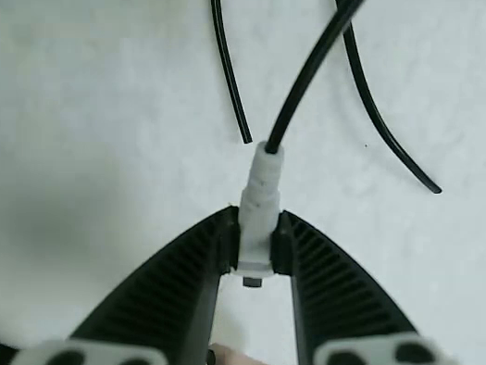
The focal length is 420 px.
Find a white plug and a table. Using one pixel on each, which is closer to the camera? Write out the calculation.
White plug: pixel (263, 176), depth ≈ 12.1 cm
Table: pixel (83, 88), depth ≈ 22.2 cm
Compare the depths: 12.1 < 22.2
Answer: white plug
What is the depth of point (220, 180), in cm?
23.8
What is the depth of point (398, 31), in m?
0.212
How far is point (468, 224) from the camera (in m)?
0.244
